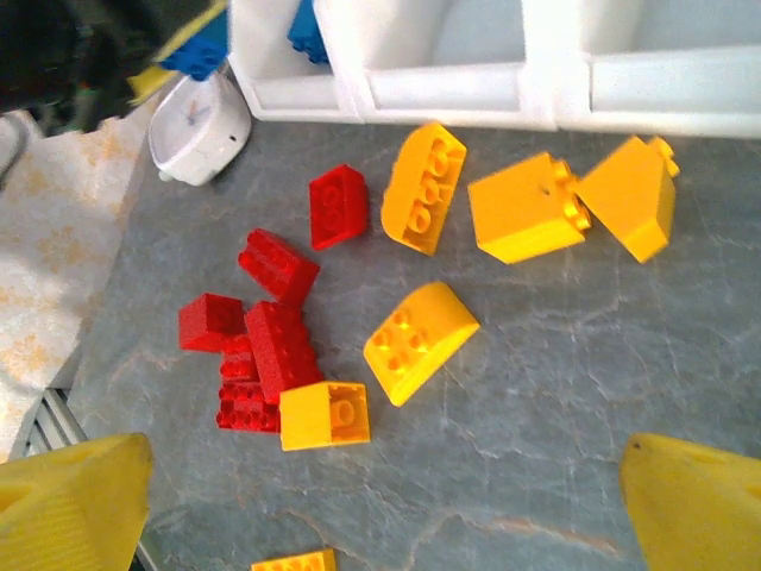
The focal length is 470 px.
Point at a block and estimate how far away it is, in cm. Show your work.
Location: (432, 157)
Edge pixels: (403, 243), (441, 126)
Apparent size = √((441 - 403)² + (243 - 126)²) = 123 px
Real size ≈ 6.4 cm
Depth = focal length × real size / apparent size = 470 × 6.4 / 123 = 24.5 cm
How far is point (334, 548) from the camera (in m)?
0.258
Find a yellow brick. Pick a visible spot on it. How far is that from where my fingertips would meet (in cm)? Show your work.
Where the fingertips would meet: at (387, 456), depth ≈ 9.3 cm
Yellow brick: at (324, 413), depth ≈ 24.2 cm
Ahead = object depth - fingertip depth = 24.2 - 9.3 = 14.9 cm
Right of the fingertips ≈ -3.2 cm
Down from the fingertips ≈ 3.4 cm
Total distance = √(ahead² + right² + down²) = √(14.9² + (-3.2)² + 3.4²) = 15.6 cm
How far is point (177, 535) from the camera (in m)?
0.354
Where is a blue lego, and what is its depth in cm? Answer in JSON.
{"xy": [202, 54], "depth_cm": 25.4}
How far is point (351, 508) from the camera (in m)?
0.257
